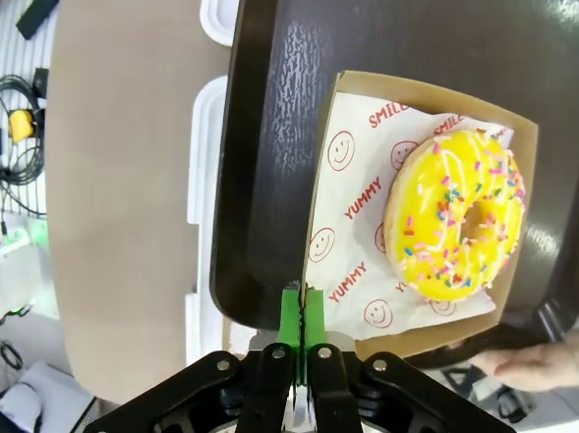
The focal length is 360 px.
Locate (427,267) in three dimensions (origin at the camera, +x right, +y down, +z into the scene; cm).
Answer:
(6.2, 2.3, 15.2)

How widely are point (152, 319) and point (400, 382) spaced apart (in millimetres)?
489

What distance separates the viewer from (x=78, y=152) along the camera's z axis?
439 millimetres

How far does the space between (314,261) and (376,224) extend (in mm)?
36

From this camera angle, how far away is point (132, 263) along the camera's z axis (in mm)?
478

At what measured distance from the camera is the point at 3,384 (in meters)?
1.789

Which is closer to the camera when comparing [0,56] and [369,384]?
[369,384]

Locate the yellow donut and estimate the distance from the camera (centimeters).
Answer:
[457, 209], 14.6 centimeters

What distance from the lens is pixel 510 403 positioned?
1.008 meters

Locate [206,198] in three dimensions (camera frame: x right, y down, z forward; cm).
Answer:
(-10.1, -2.2, 42.9)

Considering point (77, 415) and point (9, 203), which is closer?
point (9, 203)

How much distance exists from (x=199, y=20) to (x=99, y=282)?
40.3cm

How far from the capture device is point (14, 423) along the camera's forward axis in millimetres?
1159

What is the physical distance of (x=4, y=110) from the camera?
1.852 ft

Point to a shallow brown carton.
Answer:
[402, 91]

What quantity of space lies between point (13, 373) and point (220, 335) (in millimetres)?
2378

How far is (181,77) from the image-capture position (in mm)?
407

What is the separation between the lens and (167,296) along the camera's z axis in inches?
19.20

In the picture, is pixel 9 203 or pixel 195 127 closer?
pixel 195 127
